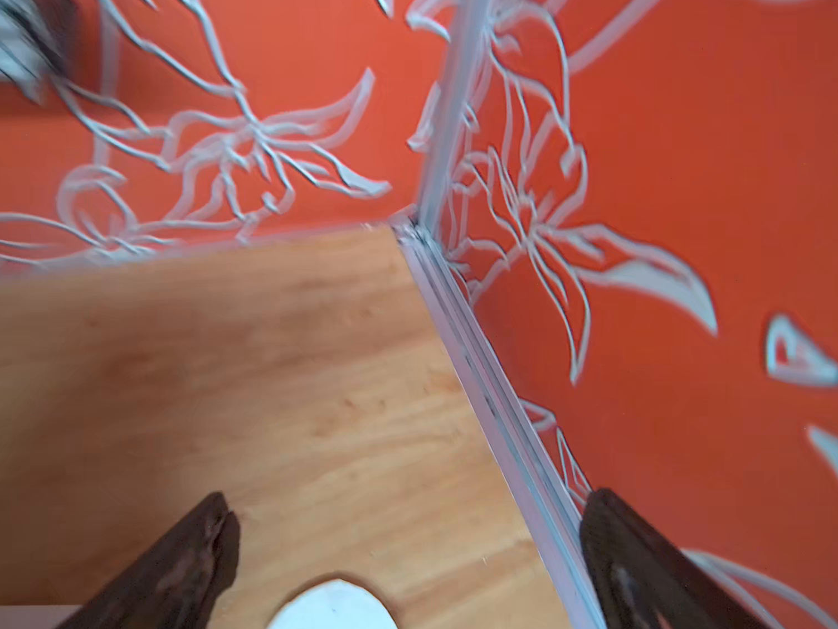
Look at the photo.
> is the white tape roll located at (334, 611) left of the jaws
yes
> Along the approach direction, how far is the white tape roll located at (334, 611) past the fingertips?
107 mm
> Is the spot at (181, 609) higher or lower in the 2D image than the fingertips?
lower
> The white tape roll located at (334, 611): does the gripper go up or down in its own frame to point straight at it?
down
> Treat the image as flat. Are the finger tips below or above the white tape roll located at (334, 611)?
above
